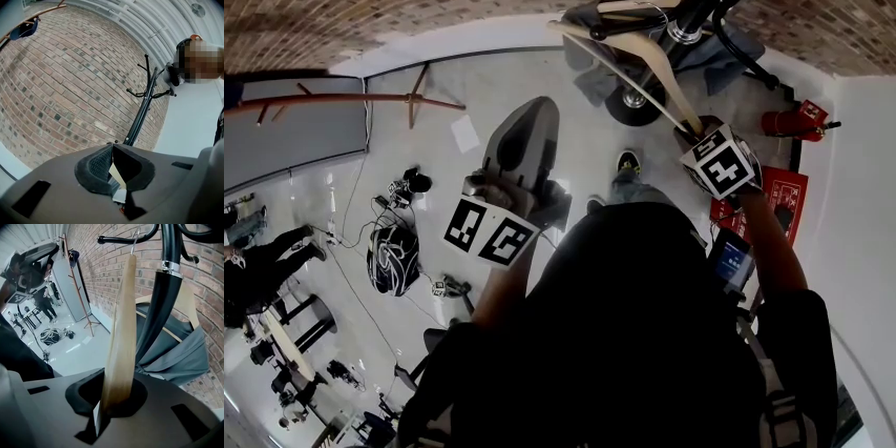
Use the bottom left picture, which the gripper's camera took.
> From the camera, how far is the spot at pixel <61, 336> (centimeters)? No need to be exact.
Approximately 136 cm.
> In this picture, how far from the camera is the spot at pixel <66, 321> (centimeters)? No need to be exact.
Roughly 177 cm from the viewpoint.
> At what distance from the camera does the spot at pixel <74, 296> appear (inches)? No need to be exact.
The camera is 49 in from the spot at pixel <74, 296>.
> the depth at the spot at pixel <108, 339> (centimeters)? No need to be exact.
About 127 cm from the camera.
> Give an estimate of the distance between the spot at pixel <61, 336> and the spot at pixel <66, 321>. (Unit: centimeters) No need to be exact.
I'd say 66 cm.
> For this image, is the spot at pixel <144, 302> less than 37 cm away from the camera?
yes
